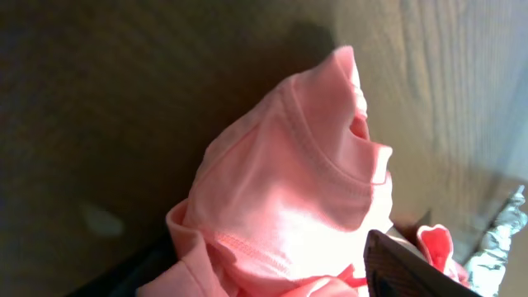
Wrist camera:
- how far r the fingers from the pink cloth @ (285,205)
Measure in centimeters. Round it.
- I'd put it at 2 cm.
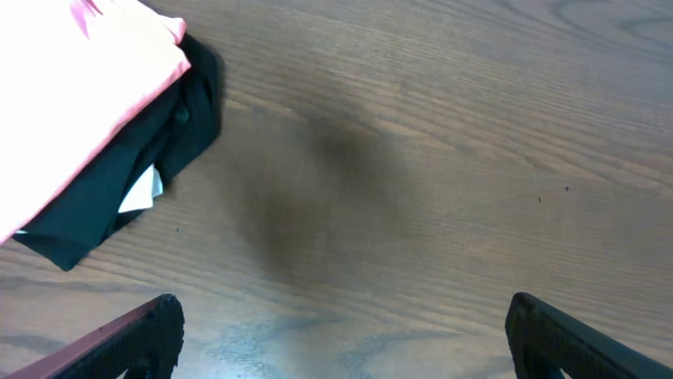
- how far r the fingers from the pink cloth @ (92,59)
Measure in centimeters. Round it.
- I'd put it at 23 cm.
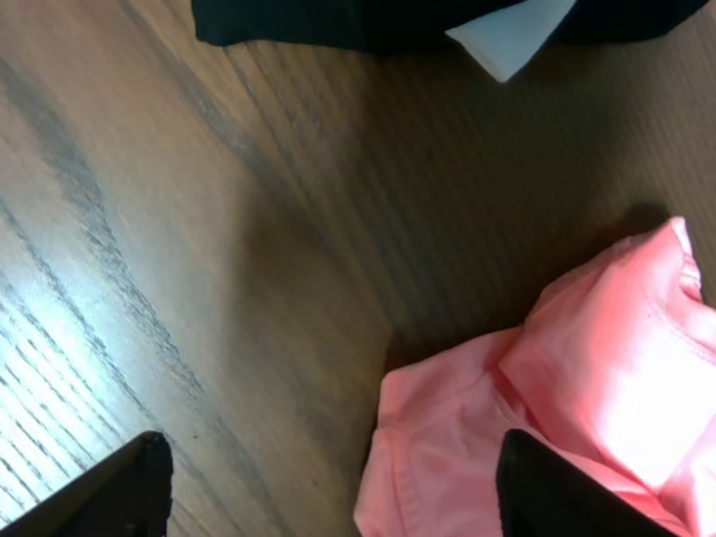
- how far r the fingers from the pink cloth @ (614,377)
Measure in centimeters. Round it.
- I'd put it at 13 cm.
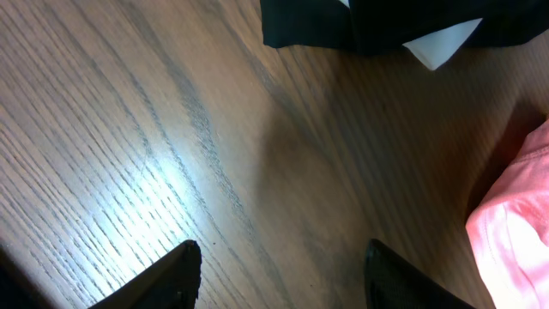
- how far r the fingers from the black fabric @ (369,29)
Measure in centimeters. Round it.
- I'd put it at 10 cm.
